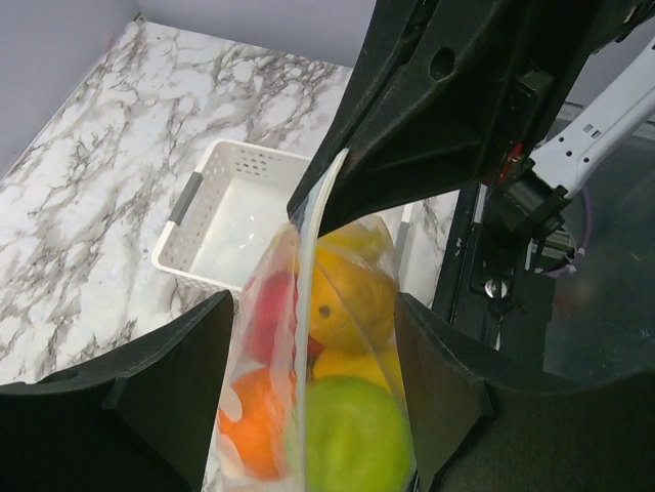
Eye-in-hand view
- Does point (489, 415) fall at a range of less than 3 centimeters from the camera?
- Nope
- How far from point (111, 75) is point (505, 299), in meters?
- Around 0.789 meters
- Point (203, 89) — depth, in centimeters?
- Around 72.7 centimeters
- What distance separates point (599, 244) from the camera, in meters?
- Around 0.586 meters
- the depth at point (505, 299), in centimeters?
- Around 54.8 centimeters
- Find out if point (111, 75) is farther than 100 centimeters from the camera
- Nope
